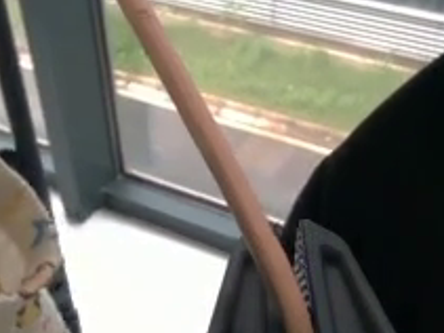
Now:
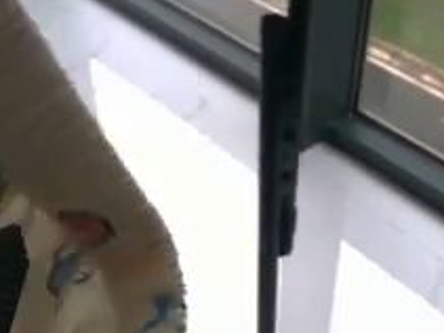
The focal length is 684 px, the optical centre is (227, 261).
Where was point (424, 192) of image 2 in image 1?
[204, 237]
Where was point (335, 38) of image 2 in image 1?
[86, 113]
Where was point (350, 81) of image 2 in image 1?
[109, 143]
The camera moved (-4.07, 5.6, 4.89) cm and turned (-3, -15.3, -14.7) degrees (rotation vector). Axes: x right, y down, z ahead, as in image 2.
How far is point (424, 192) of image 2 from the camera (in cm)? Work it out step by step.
Same point in image 1: (204, 237)
Lens distortion: small
With the camera's turn undone = (204, 237) rotated by (3, 15.3, 14.7) degrees = (400, 219)
Parallax in y = 219 - 192 = 27 px
Pixels from centre = 219 - 261 = -42 px
Depth = (focal length * move down - pixels from centre * move ahead) / parallax = (684 * 5.6 - (-42) * 4.89) / 27 = (3830.4 - (-205.38)) / 27 = 4035.78 / 27 = 149.5 cm
